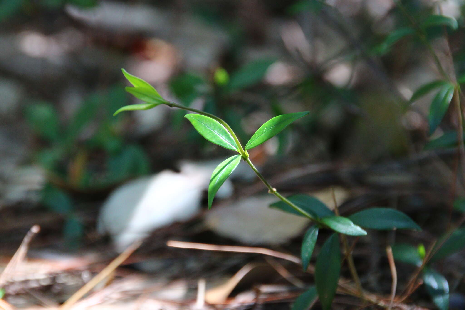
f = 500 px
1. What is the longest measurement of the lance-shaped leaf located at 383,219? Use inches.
1.3 in.
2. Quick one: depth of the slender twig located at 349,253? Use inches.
9.3 in.
